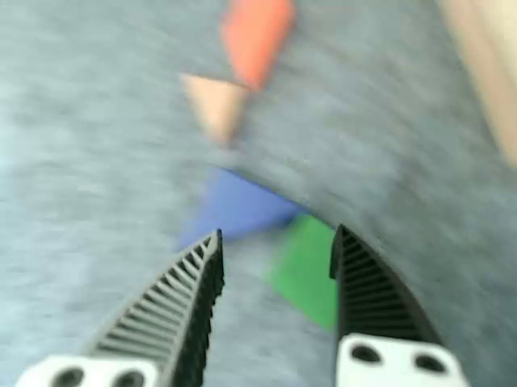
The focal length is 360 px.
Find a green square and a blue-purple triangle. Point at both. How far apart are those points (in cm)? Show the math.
Green square: at (307, 270), depth: about 14.7 cm
Blue-purple triangle: at (238, 211), depth: about 16.3 cm
Difference in the image plane: about 3.7 cm
Depth difference = 16.3 - 14.7 = 1.6 cm
Total distance = sqrt(difference in the image plane^2 + depth difference^2) = sqrt(3.7^2 + 1.6^2) = 4.0 cm
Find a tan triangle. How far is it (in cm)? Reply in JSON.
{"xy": [214, 101], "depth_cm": 17.8}
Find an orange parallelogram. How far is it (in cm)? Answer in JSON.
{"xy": [257, 28], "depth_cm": 17.9}
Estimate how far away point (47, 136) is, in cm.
21.6
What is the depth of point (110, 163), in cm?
19.9
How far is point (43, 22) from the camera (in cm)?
23.8
